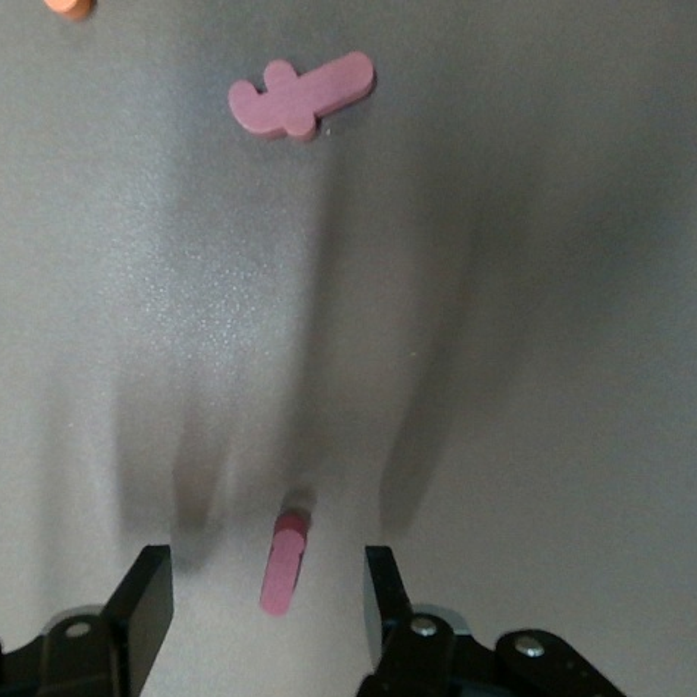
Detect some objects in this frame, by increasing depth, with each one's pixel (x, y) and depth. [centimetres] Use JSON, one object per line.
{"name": "pink oblong piece", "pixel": [291, 104], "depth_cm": 13.1}
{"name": "pink oblong piece", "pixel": [289, 539], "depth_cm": 15.8}

